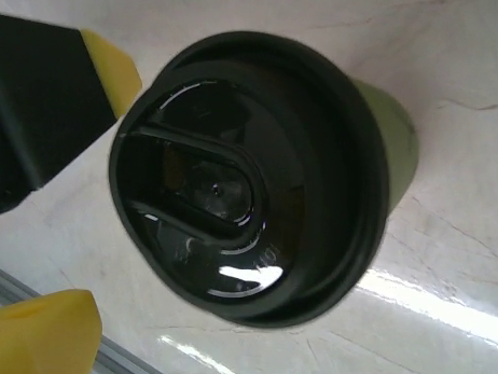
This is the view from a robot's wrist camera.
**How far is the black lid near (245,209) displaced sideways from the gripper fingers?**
1.7 cm left

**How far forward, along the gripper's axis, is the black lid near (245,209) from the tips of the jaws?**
2.8 cm

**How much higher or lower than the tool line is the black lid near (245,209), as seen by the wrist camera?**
0.8 cm up

